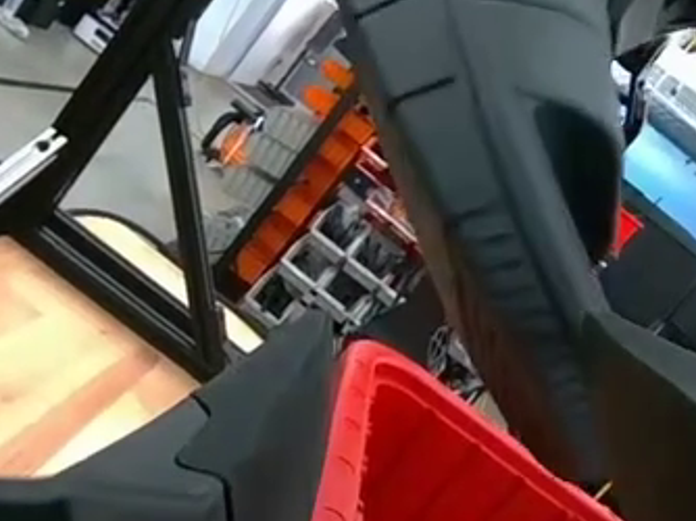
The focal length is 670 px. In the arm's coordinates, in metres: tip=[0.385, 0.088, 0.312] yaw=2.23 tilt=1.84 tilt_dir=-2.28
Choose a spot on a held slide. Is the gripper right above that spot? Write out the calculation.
Held slide: at (474, 115)
Where the gripper would land: (456, 335)
Gap right in the picture ~ -0.018 m, ignoring height (the point only appears right of the landing spot because of the viewpoint)
Gap up in the picture ~ 0.009 m
Picture right, in the arm's axes = (cos(yaw), sin(yaw)) = (cos(2.23), sin(2.23)) = (-0.612, 0.790)
Picture up, in the arm's axes = (-sin(yaw), cos(yaw)) = (-0.790, -0.612)
Move = gap right * picture right + gap up * picture up = -0.018 * (-0.612, 0.790) + 0.009 * (-0.790, -0.612) = (0.004, -0.020) m
New position = tip + move = (0.385, 0.088) + (0.004, -0.020) = (0.389, 0.068) m
Distance to move = sqrt(0.004**2 + (-0.020)**2) = 0.02040 m
Lined up (within 0.02 m)? 0.02040 >= 0.02, so no
